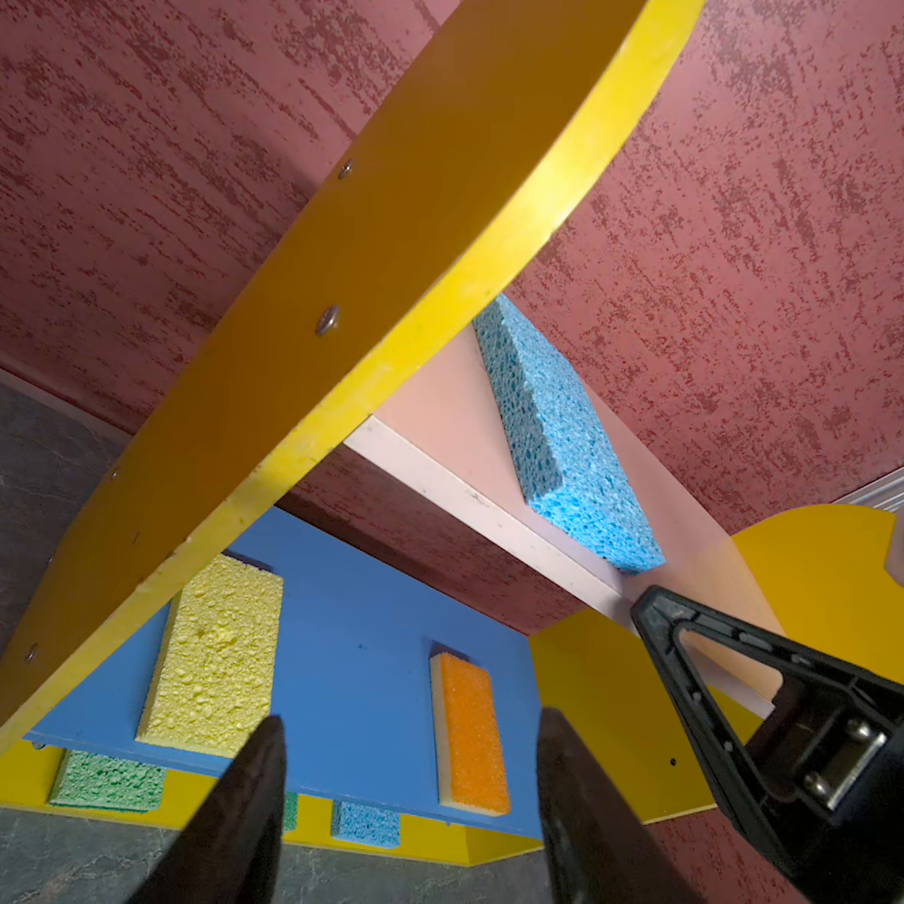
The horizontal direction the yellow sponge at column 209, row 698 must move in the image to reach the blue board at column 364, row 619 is right.
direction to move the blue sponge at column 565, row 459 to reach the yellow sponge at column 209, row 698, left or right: left
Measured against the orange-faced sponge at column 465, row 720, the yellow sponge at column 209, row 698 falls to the left in the image.
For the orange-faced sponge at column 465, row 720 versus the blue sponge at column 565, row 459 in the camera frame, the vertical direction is down.
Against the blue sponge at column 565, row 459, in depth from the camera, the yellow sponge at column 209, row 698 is farther.
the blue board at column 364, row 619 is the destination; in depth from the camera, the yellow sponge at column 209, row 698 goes farther
